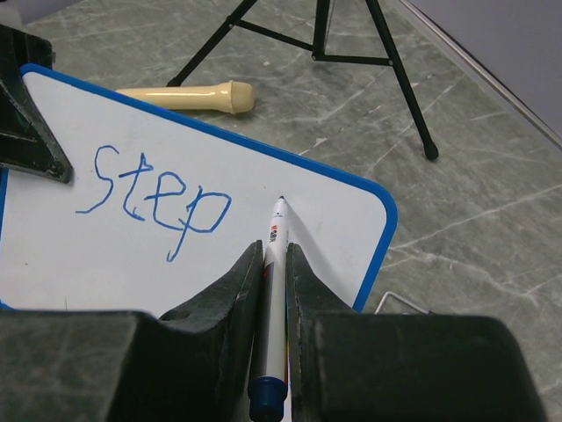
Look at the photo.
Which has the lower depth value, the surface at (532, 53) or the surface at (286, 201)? The surface at (286, 201).
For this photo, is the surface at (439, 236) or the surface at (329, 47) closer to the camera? The surface at (439, 236).
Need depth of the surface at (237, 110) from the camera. 0.532 metres.
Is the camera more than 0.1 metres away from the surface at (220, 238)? Yes.
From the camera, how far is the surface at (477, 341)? 0.033 metres.
